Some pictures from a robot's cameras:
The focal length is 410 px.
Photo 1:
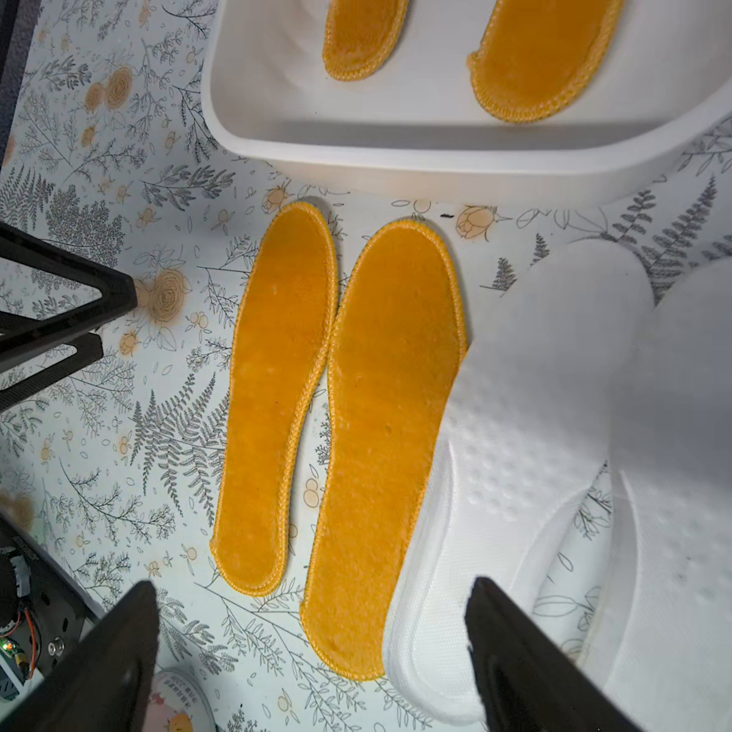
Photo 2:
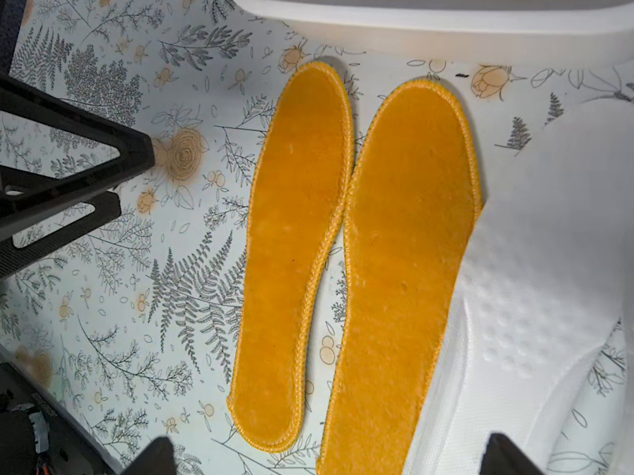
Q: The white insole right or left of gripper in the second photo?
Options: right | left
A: right
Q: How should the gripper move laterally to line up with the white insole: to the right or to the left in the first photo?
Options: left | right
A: right
